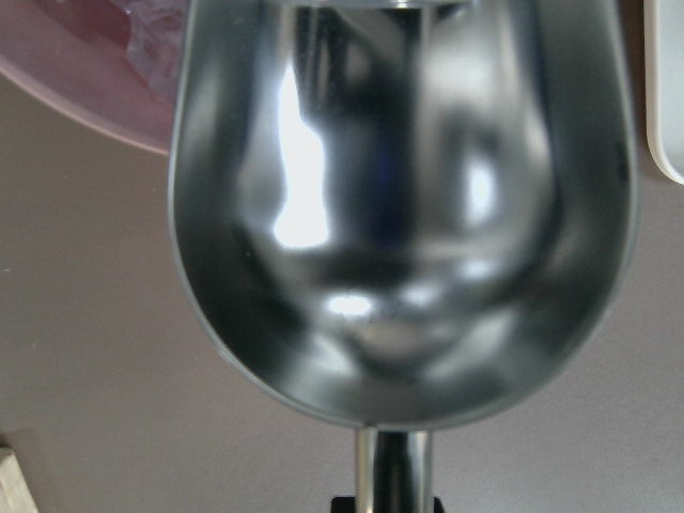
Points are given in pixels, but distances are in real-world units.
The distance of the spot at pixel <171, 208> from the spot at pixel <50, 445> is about 18.0cm.
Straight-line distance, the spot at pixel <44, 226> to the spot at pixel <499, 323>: 20.0cm.
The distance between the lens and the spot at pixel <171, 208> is 13.5cm.
